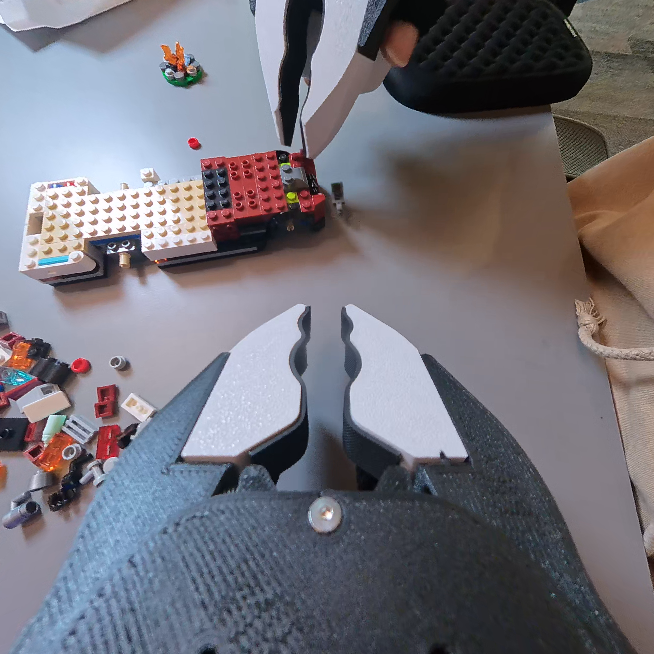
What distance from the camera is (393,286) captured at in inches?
7.09

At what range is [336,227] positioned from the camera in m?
0.193

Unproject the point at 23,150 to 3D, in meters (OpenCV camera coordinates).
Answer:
(-0.227, -0.132, 0.205)

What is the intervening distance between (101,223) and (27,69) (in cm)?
20.8

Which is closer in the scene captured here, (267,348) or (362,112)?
(267,348)

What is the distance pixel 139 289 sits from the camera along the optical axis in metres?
0.174

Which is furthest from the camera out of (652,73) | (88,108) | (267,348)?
(652,73)

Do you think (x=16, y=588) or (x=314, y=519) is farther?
(x=16, y=588)

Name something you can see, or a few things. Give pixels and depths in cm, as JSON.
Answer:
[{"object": "brick model", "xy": [170, 216], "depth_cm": 16.9}]

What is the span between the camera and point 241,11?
0.885 ft

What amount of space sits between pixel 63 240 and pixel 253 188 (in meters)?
0.115

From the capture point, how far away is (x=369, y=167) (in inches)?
8.33

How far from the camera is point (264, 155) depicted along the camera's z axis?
0.585ft

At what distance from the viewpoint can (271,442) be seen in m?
0.066

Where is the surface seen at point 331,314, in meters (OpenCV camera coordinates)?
(0.003, -0.008, 0.173)

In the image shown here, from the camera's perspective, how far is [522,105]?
0.774 feet

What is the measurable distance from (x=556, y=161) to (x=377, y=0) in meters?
0.194

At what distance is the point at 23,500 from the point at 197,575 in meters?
0.164
